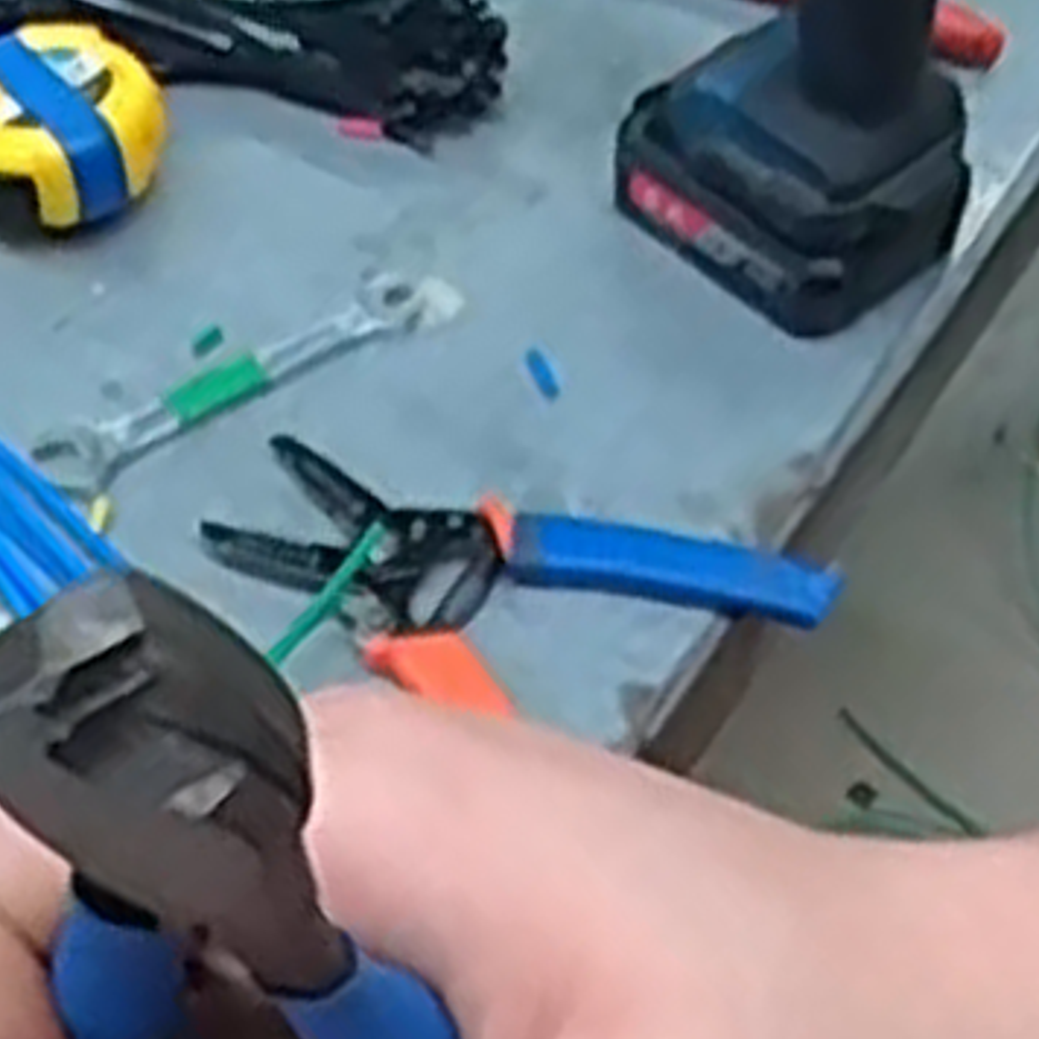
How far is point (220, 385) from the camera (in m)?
0.636
